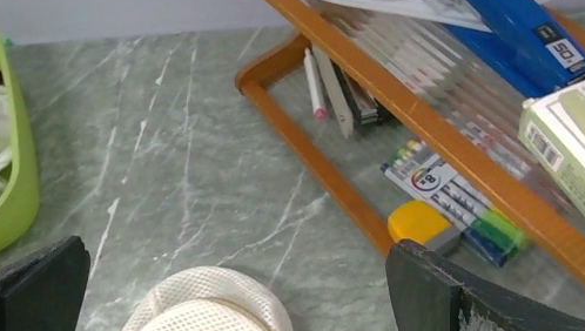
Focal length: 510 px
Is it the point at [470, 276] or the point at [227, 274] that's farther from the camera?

the point at [227, 274]

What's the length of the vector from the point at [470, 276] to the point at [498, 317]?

2.4 cm

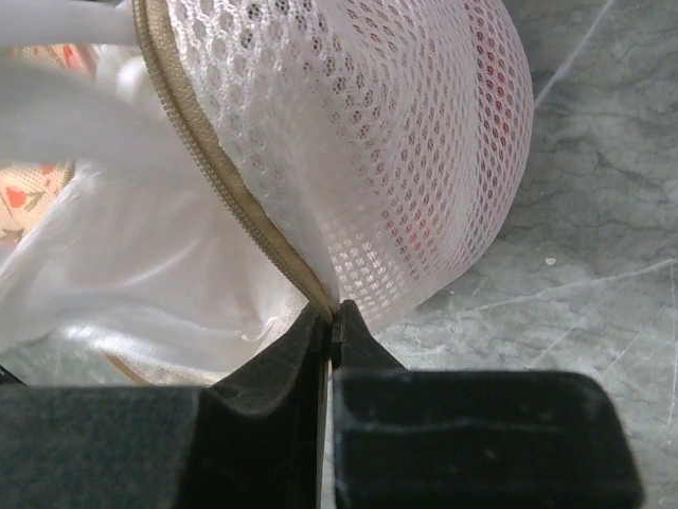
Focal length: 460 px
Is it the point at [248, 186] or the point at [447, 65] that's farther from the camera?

the point at [447, 65]

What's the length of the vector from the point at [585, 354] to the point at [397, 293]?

9.9 cm

